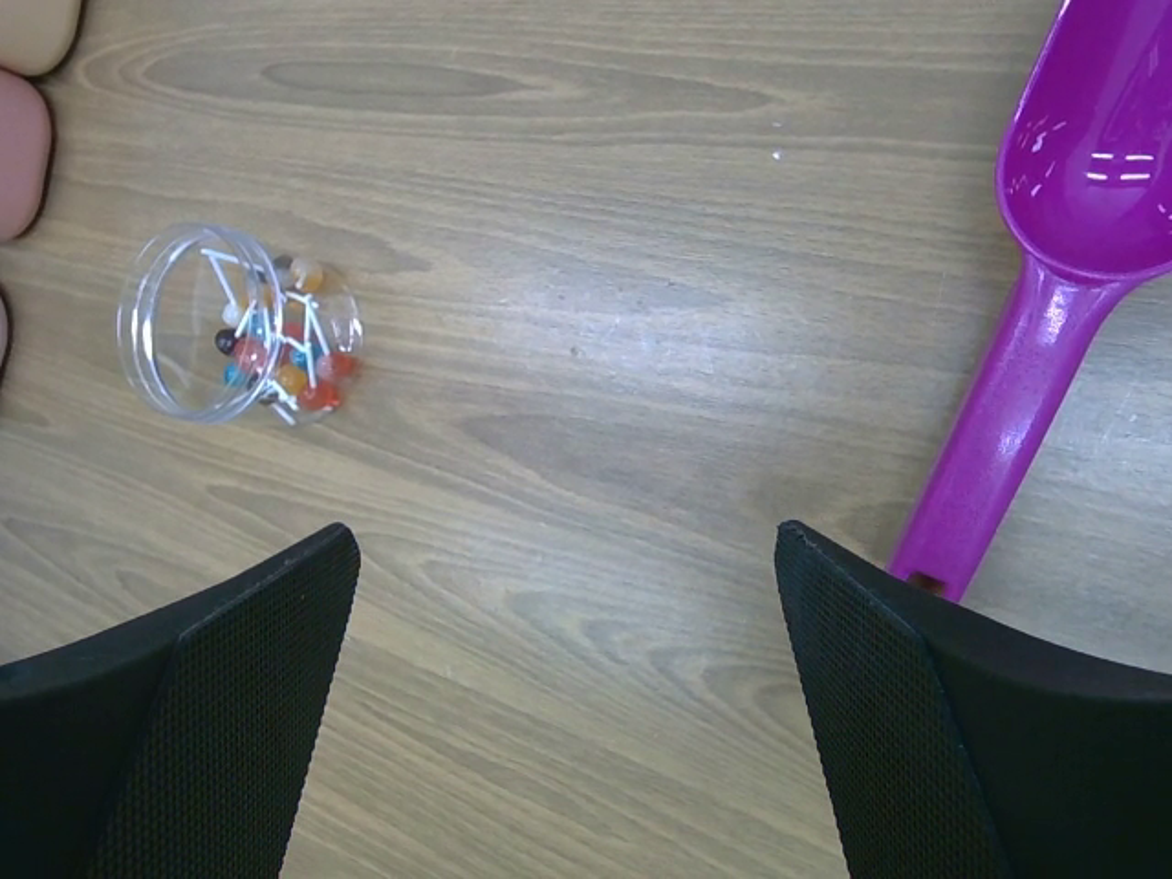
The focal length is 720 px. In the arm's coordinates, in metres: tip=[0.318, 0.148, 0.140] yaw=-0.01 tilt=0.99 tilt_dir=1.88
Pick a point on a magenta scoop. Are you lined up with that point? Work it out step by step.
Magenta scoop: at (1026, 385)
Where the gripper would land if lowered straight down: (721, 511)
Offset right in the picture ~ 0.094 m
Offset up in the picture ~ 0.037 m
Picture right, in the arm's axes = (cos(yaw), sin(yaw)) = (cos(-0.01), sin(-0.01)) = (1.000, -0.010)
Picture up, in the arm's axes = (-sin(yaw), cos(yaw)) = (0.010, 1.000)
Move = offset right * picture right + offset up * picture up = 0.094 * (1.000, -0.010) + 0.037 * (0.010, 1.000) = (0.094, 0.036) m
New position = tip + move = (0.318, 0.148) + (0.094, 0.036) = (0.412, 0.184) m
Distance to move = sqrt(0.094**2 + 0.036**2) = 0.101 m
Lined up (within 0.02 m)? 0.101 >= 0.02, so no
